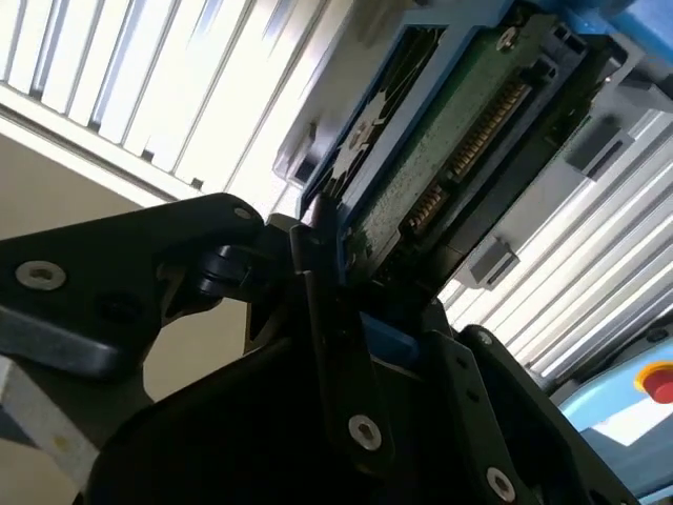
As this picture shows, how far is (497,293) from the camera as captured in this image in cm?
37.2

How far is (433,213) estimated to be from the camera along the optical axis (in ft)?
0.33

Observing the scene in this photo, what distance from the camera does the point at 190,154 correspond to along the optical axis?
307mm

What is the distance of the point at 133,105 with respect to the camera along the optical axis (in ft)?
0.95

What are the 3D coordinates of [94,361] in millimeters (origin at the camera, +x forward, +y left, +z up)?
(60, 36, -15)

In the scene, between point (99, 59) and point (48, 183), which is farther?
point (48, 183)

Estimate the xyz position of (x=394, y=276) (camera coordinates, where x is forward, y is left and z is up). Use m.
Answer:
(0.107, -0.015, -0.005)

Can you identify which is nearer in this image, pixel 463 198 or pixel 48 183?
pixel 463 198

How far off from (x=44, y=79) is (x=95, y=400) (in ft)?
1.01

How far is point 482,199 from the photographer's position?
9.8 centimetres

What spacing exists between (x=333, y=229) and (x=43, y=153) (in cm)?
28.6

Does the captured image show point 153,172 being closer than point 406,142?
No

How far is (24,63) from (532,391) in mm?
350

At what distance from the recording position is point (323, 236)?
4.67 inches

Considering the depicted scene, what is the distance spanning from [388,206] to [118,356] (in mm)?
75

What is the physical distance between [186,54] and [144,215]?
0.23 metres

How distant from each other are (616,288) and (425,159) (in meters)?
0.36

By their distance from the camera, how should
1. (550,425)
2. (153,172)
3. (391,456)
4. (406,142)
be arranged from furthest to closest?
(153,172) > (406,142) > (550,425) > (391,456)

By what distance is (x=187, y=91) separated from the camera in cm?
28.5

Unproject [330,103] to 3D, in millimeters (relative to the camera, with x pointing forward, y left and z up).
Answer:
(285, 4, 105)

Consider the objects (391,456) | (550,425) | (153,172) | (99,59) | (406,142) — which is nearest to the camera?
(391,456)

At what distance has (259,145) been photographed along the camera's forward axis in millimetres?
304

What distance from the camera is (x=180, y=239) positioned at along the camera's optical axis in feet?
0.28
